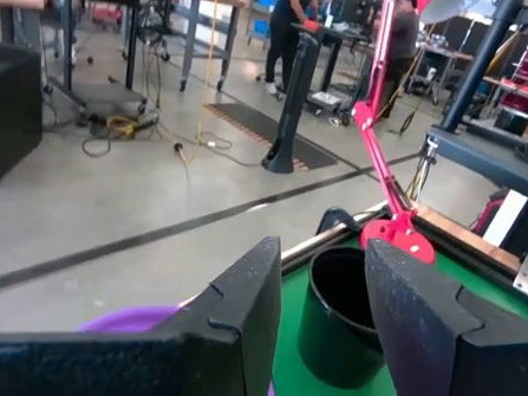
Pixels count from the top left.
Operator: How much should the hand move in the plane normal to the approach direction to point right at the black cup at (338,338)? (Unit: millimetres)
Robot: The gripper should go 40 millimetres to the right and 233 millimetres down.
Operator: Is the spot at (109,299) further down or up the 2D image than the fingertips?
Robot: In the 2D image, the spot at (109,299) appears further down.
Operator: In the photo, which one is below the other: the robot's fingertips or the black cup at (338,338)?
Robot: In the photo, the black cup at (338,338) is below the robot's fingertips.
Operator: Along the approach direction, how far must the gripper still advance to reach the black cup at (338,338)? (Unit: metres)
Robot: I'd say 0.229 metres.
